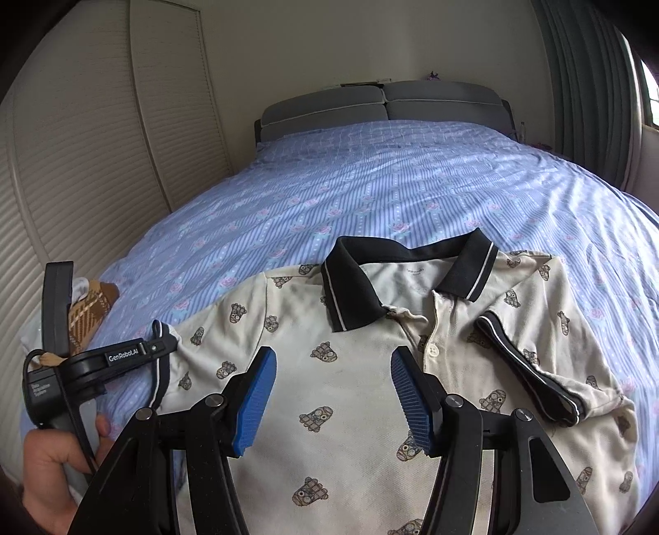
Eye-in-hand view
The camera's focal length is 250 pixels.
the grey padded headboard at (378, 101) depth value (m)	1.370
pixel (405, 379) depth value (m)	0.095
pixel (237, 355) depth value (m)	0.208
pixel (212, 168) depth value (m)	1.760
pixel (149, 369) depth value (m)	0.211
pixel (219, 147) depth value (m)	1.821
